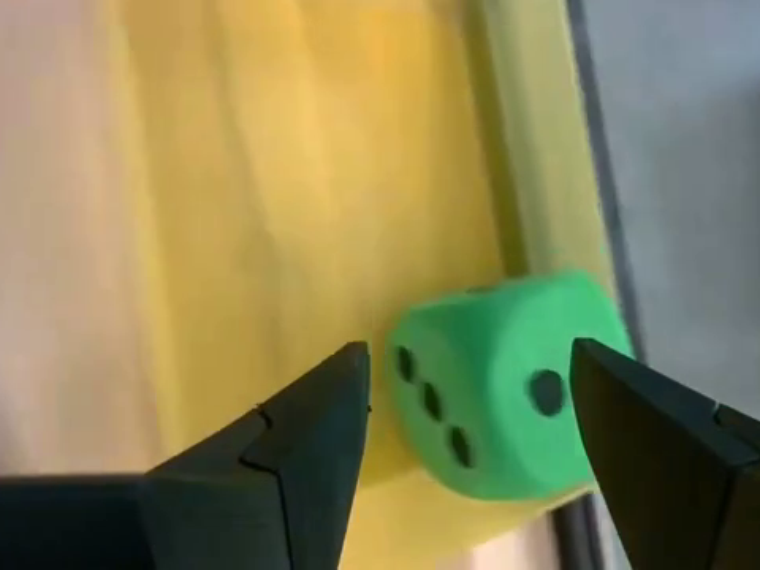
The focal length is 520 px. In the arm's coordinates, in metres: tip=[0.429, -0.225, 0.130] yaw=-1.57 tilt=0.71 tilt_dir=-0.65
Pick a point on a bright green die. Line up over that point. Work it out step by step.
Bright green die: at (478, 347)
Where the gripper would land: (315, 375)
Offset right in the image ≈ 0.038 m
Offset up in the image ≈ 0.009 m
Image right, in the arm's axes = (cos(yaw), sin(yaw)) = (cos(-1.57), sin(-1.57)) = (0.001, -1.000)
Image up, in the arm's axes = (-sin(yaw), cos(yaw)) = (1.000, 0.001)
Move = offset right × image right + offset up × image up = 0.038 × (0.001, -1.000) + 0.009 × (1.000, 0.001) = (0.009, -0.038) m
Goal = tip + move = (0.429, -0.225) + (0.009, -0.038) = (0.438, -0.263) m
Length of the move = √(0.009² + (-0.038)²) = 0.039 m
Already lined up (within 0.02 m)? 0.039 ≥ 0.02, so no
